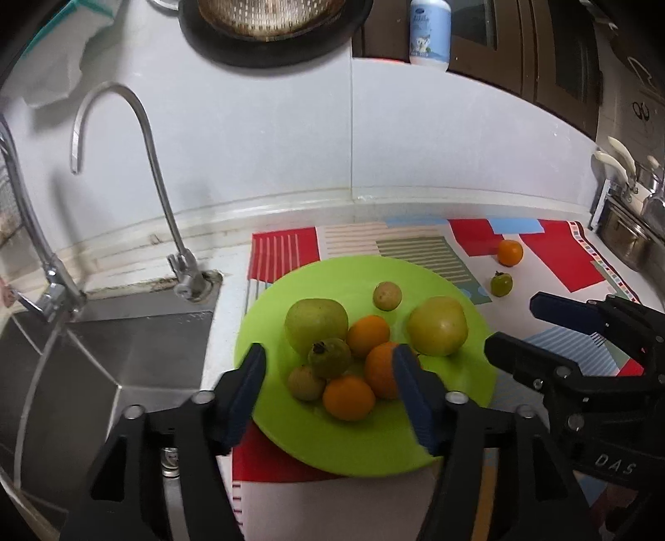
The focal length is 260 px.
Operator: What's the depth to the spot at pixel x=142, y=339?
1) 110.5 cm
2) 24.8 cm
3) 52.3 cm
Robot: 2
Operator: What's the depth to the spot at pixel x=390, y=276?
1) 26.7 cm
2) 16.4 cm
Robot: 1
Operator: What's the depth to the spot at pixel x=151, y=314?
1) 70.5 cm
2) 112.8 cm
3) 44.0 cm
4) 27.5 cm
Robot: 4
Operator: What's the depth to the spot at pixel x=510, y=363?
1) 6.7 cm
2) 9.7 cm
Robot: 2
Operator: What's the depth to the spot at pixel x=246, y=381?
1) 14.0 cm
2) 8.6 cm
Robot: 2
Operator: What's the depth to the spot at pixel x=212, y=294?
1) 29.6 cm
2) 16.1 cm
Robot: 1
